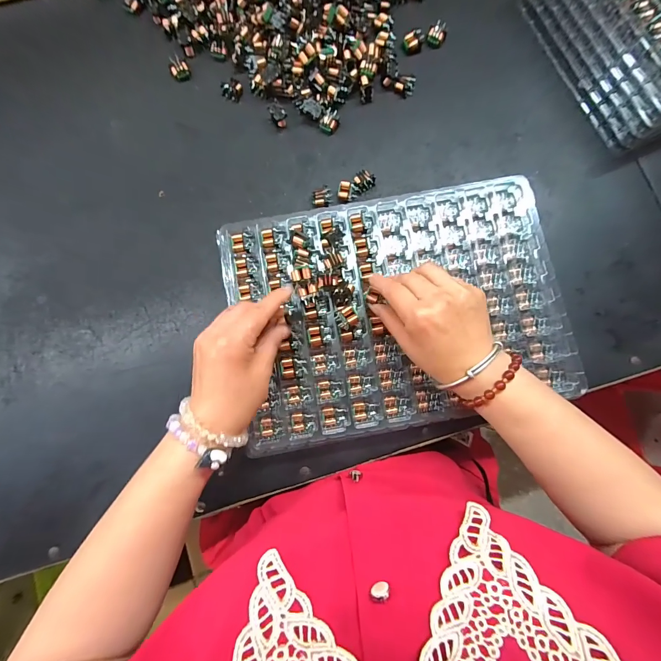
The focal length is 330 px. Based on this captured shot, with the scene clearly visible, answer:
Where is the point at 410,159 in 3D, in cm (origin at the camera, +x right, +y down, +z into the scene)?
(9.5, -20.4, 39.8)

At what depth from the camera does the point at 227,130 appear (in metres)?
0.409

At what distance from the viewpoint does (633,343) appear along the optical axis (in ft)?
1.184

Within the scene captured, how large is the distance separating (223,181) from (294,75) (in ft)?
0.483

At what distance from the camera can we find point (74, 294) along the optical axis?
37.7 cm

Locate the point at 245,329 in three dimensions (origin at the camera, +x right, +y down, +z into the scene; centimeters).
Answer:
(-6.5, -0.1, 25.4)

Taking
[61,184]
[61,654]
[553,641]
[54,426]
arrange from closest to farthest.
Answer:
[553,641] → [61,654] → [54,426] → [61,184]

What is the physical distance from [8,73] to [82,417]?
1.383 ft

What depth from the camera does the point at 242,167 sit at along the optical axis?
400 millimetres

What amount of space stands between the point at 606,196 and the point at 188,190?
487 millimetres

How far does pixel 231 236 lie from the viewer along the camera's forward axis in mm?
354

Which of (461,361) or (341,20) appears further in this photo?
(341,20)

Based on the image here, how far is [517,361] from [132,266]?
406mm

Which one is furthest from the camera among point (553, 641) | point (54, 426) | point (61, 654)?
point (54, 426)

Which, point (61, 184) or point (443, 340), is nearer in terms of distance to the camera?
point (443, 340)

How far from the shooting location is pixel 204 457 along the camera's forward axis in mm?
240

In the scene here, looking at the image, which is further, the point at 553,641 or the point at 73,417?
the point at 73,417

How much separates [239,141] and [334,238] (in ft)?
0.630

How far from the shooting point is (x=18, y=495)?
0.344 meters

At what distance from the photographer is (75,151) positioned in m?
0.395

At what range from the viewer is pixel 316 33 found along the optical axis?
38.5 cm

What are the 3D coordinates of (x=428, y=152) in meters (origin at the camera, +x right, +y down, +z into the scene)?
(0.117, -0.212, 0.398)

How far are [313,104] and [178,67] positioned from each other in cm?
17.1
